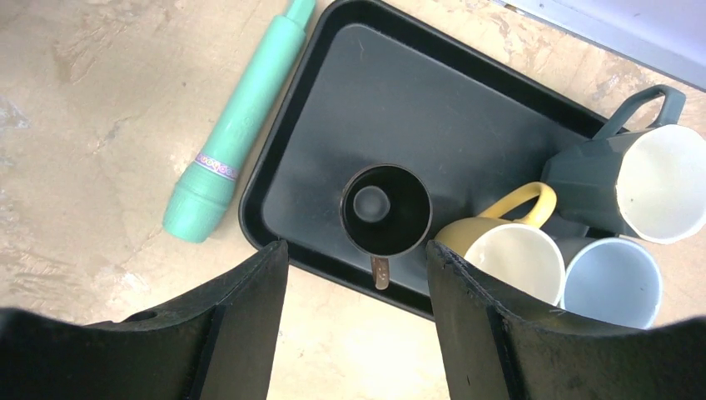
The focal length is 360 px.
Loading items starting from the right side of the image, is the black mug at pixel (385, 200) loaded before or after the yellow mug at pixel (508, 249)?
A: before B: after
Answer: B
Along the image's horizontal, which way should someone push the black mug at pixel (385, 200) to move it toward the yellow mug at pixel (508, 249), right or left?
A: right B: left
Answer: A
